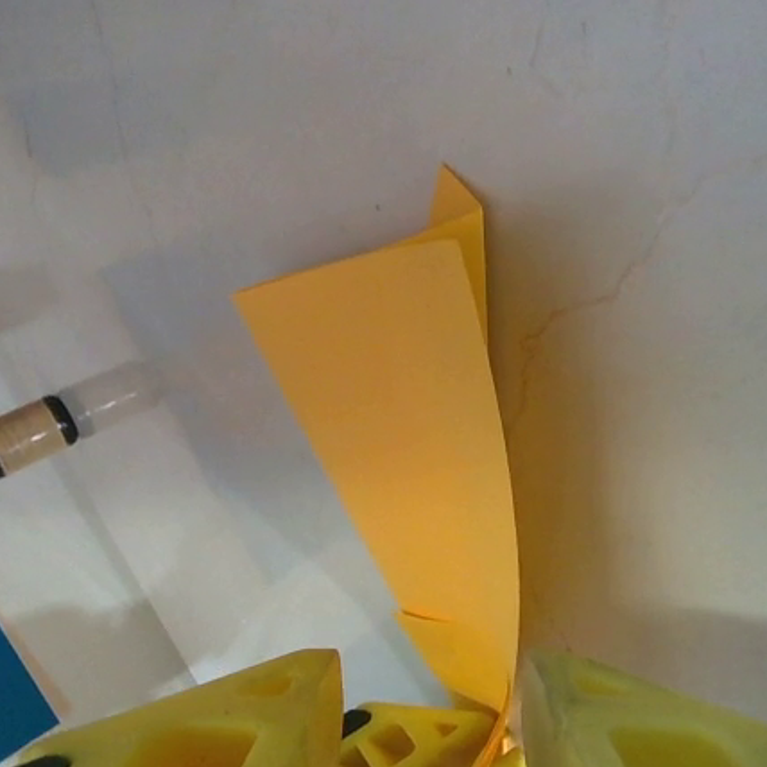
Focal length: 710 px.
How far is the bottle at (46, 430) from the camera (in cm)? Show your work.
True size ≈ 4.3 cm
Endpoints: (33, 402), (56, 452)
Apparent size = sqrt((56 - 33)^2 + (452 - 402)^2) = 55 px
Distance from the camera = focal length * true size / apparent size = 710 * 4.3 / 55 = 55.5 cm
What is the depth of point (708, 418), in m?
0.102
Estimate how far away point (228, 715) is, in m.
0.072
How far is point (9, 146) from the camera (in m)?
0.323
